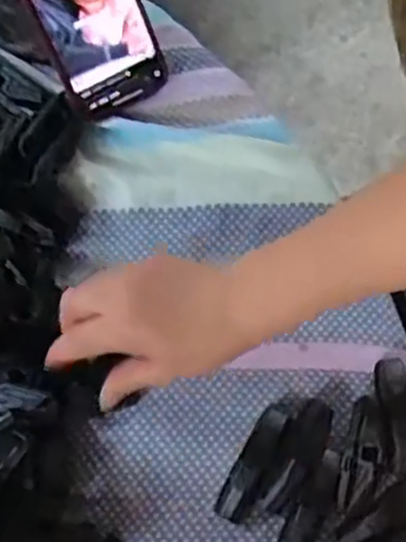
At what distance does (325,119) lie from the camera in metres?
1.494

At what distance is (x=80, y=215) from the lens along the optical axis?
1.745ft

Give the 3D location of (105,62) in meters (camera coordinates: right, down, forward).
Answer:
(-0.070, -0.152, 0.550)

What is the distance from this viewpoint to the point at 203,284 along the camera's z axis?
0.402 meters

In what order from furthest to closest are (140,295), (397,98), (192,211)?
(397,98) > (192,211) > (140,295)

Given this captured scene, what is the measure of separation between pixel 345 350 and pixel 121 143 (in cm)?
23.0

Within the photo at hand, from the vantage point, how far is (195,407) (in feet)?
1.531

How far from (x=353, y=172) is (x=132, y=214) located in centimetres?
104.6

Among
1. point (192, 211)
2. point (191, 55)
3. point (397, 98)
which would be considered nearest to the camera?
point (192, 211)

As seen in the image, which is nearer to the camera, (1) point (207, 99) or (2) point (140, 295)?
(2) point (140, 295)

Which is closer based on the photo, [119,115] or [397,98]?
[119,115]

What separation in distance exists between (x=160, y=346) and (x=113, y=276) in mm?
56

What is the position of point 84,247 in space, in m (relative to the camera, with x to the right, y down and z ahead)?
(-0.082, -0.016, 0.521)

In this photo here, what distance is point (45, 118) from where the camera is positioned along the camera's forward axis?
55.4 centimetres

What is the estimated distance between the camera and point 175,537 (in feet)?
1.435

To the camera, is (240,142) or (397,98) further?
(397,98)

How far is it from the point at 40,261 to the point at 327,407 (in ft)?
0.699

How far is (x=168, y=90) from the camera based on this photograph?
1.884 ft

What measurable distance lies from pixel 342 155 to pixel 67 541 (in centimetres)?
119.0

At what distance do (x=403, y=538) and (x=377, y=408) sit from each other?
8.2 cm

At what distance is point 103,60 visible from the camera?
54.9 cm

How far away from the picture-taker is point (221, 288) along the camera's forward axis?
40.1cm

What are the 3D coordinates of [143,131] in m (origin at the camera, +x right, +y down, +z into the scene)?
(-0.044, -0.104, 0.558)
